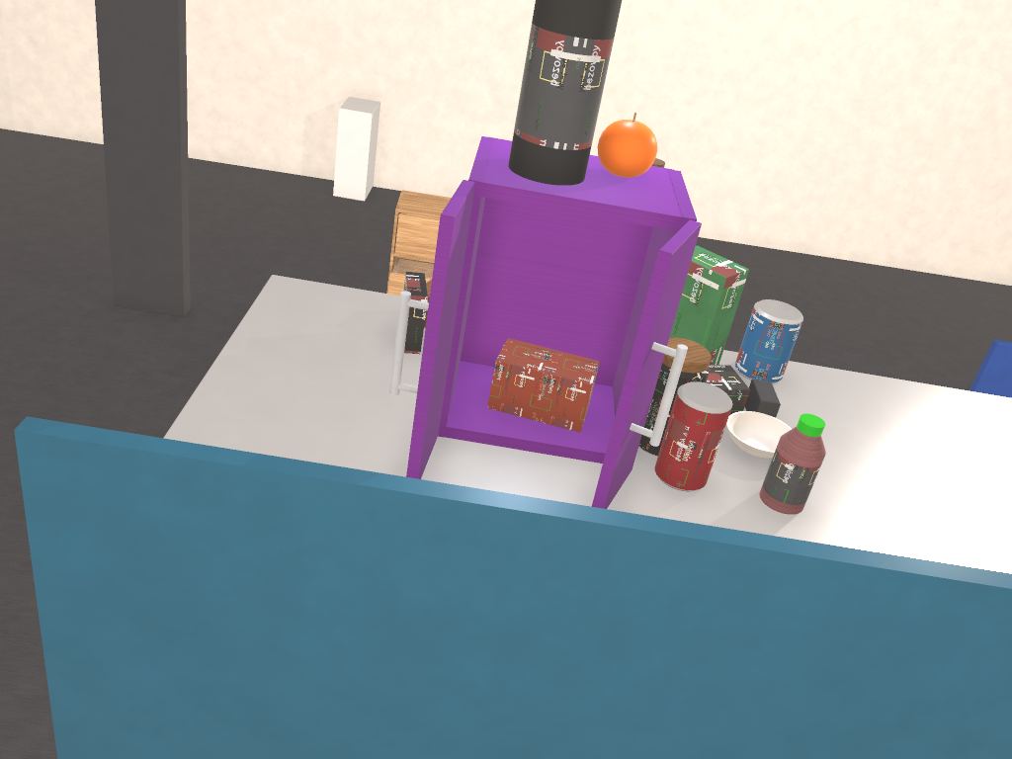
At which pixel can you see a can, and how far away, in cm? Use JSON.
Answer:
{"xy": [769, 340], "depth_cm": 136.5}

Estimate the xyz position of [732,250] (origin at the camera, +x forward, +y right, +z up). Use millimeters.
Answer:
(4519, 1107, 629)

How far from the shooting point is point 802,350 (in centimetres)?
367.3

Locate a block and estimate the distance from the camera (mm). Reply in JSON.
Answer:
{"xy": [762, 398], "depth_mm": 1272}

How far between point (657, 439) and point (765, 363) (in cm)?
44.4

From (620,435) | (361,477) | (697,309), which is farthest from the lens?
(697,309)

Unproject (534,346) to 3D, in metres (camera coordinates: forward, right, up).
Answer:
(1.202, 0.037, 0.043)

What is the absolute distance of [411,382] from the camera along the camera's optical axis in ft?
4.085

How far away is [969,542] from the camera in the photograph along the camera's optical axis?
3.724ft

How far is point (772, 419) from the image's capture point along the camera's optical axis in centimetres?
126.7

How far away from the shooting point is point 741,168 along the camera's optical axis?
14.522 feet

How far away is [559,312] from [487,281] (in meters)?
0.106

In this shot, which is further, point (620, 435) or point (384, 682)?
point (620, 435)

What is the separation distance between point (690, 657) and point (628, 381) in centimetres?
28.9

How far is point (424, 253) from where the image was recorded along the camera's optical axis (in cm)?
254.3

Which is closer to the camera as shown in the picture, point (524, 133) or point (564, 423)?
point (524, 133)

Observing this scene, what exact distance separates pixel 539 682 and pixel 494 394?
428mm

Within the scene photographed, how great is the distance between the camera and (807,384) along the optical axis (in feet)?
4.675

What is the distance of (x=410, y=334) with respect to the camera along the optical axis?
1.296 metres
